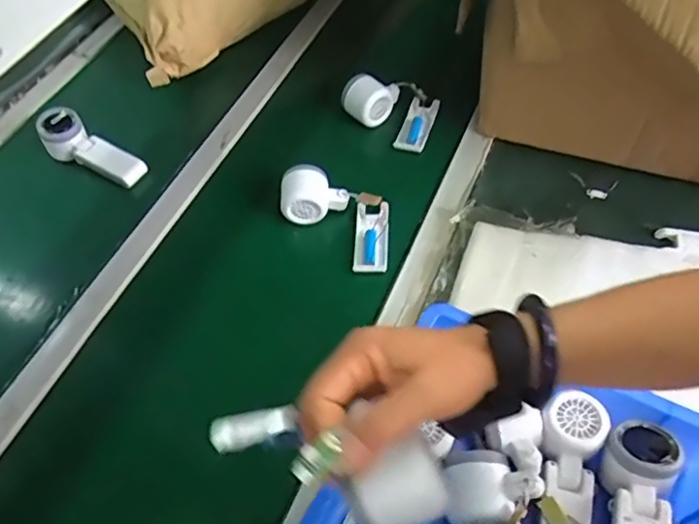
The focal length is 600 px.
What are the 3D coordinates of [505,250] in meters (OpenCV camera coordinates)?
(0.184, -0.013, 0.712)

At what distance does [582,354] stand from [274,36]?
2.703ft

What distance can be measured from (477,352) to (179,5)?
754 mm

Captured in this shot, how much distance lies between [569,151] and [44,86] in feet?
2.69

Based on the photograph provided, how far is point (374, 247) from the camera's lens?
0.72m

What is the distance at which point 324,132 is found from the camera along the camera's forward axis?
0.85 m

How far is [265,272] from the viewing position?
792mm

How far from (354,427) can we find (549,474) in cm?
27.7

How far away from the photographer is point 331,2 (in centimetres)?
102.7

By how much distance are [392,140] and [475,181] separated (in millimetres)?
133

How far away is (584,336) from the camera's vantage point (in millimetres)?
369

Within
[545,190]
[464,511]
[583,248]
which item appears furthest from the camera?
[545,190]

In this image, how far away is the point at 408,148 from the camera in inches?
32.19

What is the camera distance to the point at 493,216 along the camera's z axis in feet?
2.40

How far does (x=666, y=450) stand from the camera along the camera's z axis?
0.50 meters

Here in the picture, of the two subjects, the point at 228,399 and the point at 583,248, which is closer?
the point at 583,248

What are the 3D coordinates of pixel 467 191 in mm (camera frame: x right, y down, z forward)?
(150, -89, 763)

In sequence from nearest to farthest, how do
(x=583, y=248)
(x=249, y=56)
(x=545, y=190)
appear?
(x=583, y=248)
(x=545, y=190)
(x=249, y=56)

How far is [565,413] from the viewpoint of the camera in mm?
535

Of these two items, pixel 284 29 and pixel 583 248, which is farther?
pixel 284 29

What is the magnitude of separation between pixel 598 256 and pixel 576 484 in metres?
0.28

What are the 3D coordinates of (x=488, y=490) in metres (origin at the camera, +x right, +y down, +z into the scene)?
(0.116, 0.190, 0.499)

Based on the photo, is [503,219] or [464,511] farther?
[503,219]
